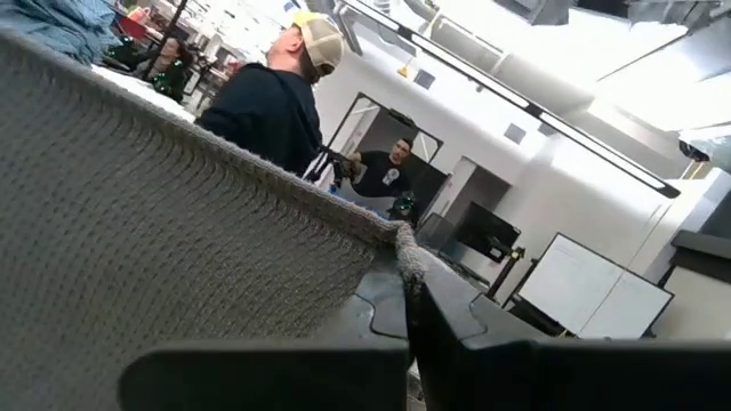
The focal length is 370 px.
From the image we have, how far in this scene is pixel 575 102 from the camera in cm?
395.8

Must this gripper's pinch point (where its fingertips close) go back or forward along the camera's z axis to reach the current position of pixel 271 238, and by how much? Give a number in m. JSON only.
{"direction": "forward", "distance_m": 0.030}

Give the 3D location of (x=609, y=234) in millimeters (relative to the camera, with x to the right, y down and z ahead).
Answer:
(2446, 285, 3647)

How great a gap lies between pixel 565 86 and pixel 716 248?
207.5 centimetres

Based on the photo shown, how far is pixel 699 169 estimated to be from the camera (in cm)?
337.7

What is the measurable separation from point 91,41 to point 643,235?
4.46 metres

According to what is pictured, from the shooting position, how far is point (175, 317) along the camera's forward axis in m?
0.14

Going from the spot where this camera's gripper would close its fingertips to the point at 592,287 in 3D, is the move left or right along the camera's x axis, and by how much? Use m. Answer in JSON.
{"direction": "right", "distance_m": 1.989}

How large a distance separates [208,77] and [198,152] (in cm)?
476.3

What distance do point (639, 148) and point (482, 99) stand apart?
5.718 feet

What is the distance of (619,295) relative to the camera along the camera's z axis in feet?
10.05

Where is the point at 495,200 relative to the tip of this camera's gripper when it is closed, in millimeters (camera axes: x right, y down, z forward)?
(1574, -86, 4341)

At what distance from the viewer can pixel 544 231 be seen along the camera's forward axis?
401.9 centimetres

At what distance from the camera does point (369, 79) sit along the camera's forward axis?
4.79 metres

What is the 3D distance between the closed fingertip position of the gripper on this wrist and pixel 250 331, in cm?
6.6

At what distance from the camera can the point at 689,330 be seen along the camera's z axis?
269.5 cm

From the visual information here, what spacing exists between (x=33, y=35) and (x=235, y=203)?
200.9 cm

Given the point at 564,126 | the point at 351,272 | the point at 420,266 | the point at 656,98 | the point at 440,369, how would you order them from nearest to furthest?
the point at 440,369 → the point at 420,266 → the point at 351,272 → the point at 656,98 → the point at 564,126

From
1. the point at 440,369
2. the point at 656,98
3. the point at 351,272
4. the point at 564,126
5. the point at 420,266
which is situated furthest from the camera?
the point at 564,126

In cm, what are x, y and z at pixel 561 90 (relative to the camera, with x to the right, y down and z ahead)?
(215.9, -125.8, 400.5)

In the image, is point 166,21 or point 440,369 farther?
point 166,21

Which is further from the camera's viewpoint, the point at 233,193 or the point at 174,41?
the point at 174,41

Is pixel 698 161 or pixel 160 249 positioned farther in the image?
pixel 698 161

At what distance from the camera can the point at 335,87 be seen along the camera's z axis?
4844mm

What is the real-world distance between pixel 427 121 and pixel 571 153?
1692mm

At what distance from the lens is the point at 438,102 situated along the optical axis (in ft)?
15.27

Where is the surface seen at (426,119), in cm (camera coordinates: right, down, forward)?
(78.9, -108.7, 463.4)
